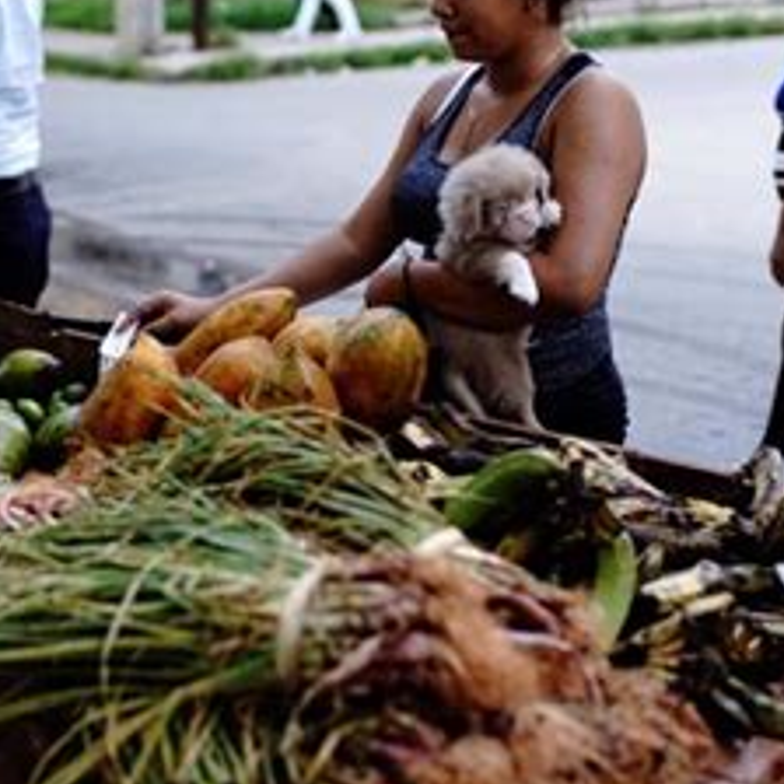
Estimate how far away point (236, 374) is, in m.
2.56
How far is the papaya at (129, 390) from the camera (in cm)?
260.4
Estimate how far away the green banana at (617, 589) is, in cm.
208.2
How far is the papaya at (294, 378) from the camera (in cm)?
251.4
